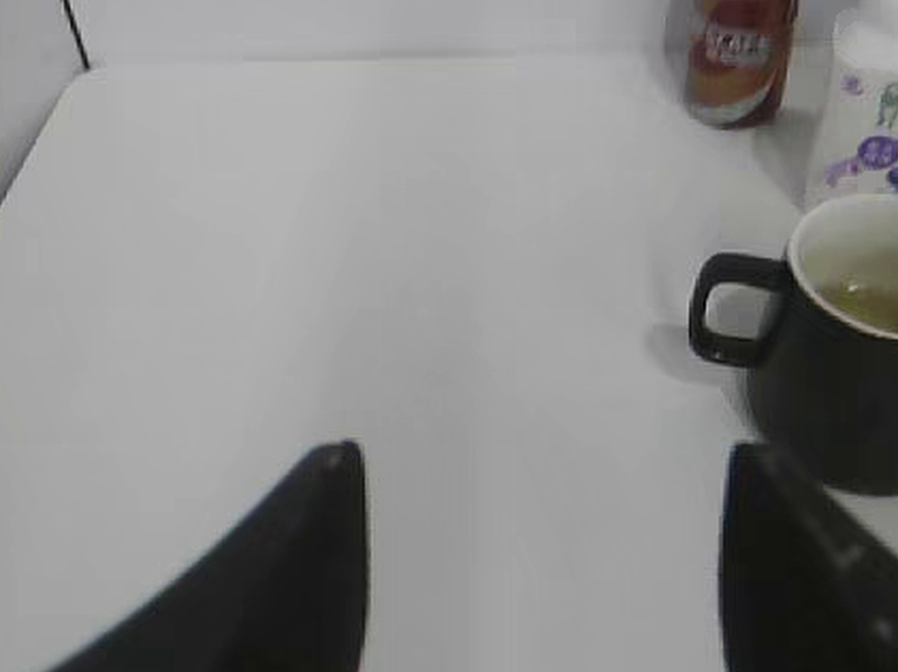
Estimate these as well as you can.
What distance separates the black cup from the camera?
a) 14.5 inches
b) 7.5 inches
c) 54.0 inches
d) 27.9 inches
a)
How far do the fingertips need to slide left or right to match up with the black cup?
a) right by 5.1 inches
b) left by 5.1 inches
a)
